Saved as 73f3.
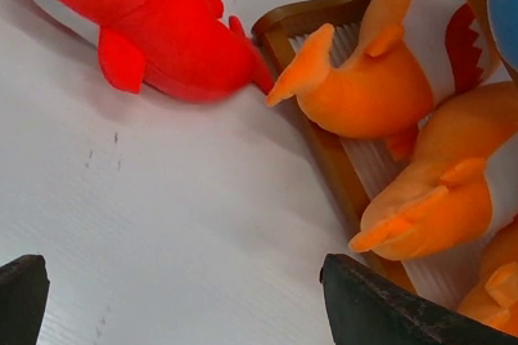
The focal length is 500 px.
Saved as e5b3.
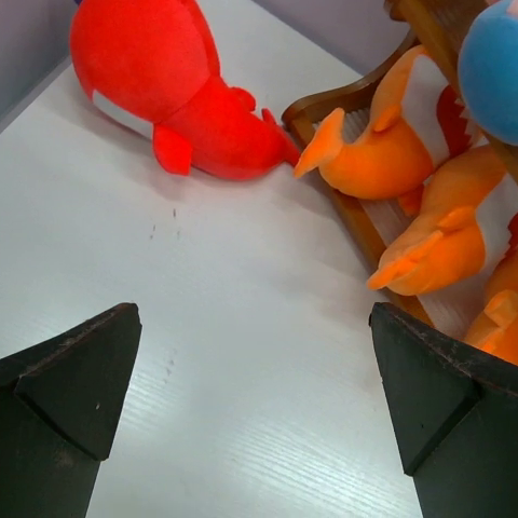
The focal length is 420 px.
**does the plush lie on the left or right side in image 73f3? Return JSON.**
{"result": "right"}

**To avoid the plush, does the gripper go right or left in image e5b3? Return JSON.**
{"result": "right"}

